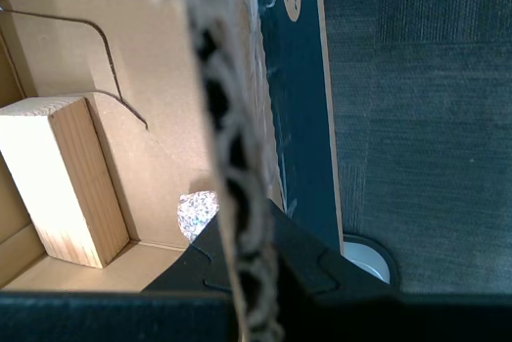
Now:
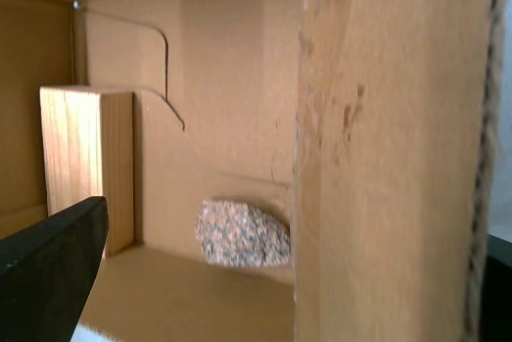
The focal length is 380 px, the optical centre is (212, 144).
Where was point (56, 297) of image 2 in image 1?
on the gripper
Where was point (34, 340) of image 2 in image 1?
on the gripper
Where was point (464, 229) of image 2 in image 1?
on the gripper
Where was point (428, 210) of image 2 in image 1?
moved
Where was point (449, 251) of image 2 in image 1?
on the gripper
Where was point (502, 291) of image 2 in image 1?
on the gripper
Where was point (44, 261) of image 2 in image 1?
on the gripper
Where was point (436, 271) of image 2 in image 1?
on the gripper
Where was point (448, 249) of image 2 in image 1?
on the gripper
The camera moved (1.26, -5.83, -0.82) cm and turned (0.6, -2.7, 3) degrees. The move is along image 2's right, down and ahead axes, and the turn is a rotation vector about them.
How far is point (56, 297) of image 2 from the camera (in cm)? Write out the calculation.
In image 1: it moves with the camera, so can't triangulate
Depth ≈ 7.8 cm
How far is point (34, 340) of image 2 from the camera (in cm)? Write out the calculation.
In image 1: it moves with the camera, so can't triangulate
Depth ≈ 7.1 cm
